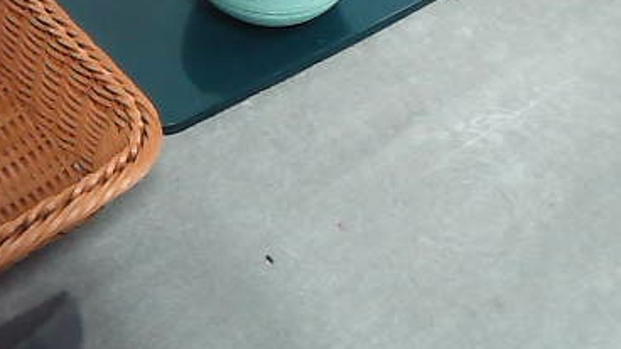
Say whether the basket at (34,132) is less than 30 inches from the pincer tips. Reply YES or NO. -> YES
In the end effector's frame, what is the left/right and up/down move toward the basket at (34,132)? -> left 7.2 inches, down 3.1 inches
